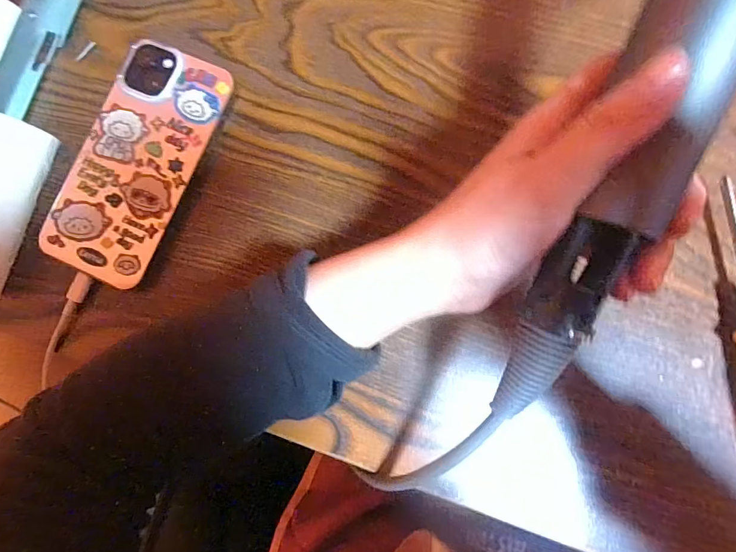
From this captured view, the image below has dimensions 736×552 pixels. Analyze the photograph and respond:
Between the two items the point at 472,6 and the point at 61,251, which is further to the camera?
the point at 472,6

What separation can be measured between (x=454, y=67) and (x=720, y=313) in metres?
0.199

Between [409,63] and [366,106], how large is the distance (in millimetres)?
37

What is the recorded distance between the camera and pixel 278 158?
255 mm

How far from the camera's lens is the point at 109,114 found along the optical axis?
0.795 feet

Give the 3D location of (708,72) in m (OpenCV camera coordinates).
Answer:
(0.108, -0.065, 0.149)

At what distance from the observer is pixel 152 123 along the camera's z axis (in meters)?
0.244

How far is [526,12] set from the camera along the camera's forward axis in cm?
26.4

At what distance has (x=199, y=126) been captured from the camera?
0.803 feet

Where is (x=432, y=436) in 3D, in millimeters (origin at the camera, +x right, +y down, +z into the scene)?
(34, 88, 240)

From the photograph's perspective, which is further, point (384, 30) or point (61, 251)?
point (384, 30)

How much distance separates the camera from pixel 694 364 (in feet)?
0.816

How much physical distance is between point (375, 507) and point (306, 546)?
0.069 m

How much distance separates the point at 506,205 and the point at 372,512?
1.016ft

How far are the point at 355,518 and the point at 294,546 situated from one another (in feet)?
0.195

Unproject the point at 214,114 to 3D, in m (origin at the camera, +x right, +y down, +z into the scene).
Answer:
(-0.092, -0.096, 0.247)

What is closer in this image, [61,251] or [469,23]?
[61,251]

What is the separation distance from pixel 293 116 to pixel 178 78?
0.239 ft

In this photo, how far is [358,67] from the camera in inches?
10.28

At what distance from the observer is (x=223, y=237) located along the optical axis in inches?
9.79

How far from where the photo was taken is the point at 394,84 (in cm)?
26.1
